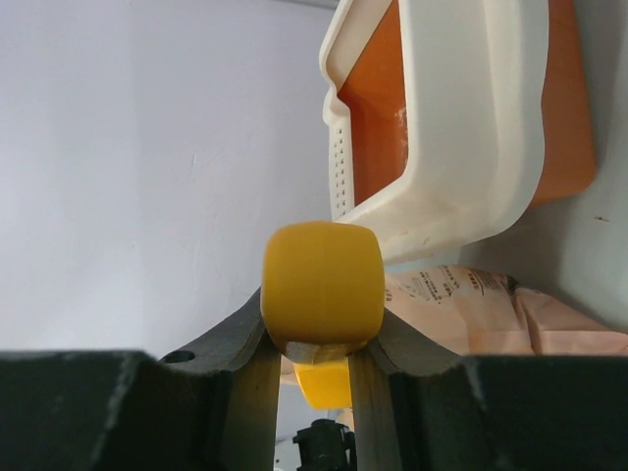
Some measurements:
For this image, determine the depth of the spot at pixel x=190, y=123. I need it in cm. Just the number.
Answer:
73
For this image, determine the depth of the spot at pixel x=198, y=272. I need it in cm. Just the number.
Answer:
81
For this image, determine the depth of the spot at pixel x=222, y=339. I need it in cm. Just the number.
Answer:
8
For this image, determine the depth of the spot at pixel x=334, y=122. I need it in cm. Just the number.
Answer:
59
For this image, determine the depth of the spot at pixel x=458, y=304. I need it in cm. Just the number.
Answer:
33
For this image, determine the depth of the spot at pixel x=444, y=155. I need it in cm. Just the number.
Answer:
24
